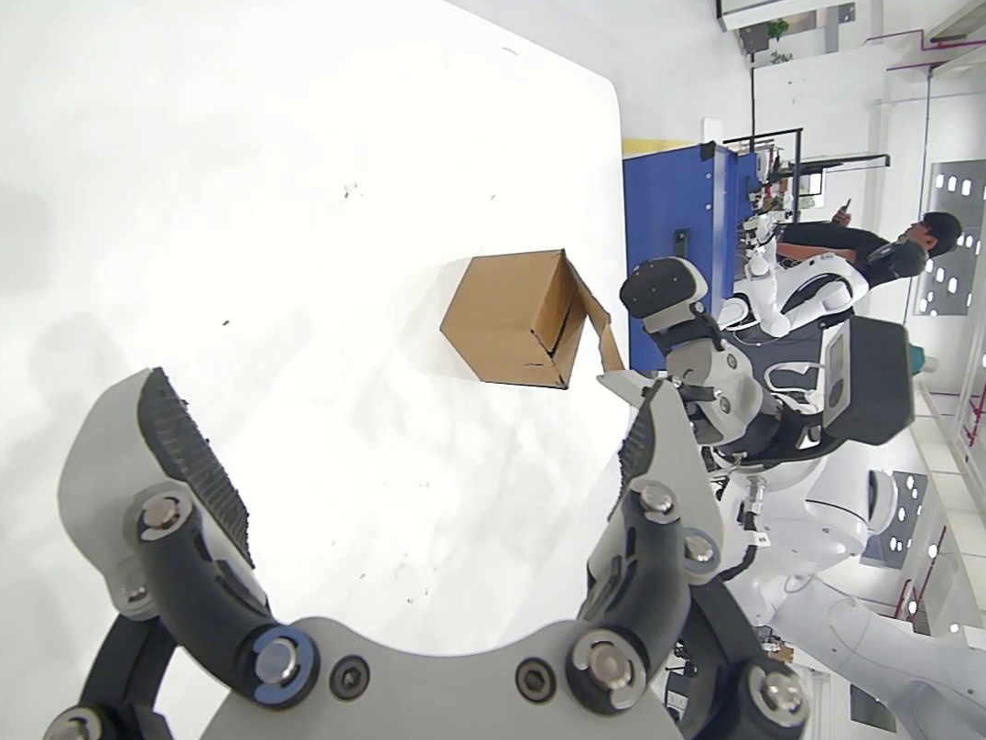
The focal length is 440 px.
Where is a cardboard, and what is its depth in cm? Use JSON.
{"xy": [518, 313], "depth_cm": 31.7}
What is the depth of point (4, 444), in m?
0.15
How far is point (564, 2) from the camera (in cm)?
208.0
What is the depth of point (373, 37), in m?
0.27
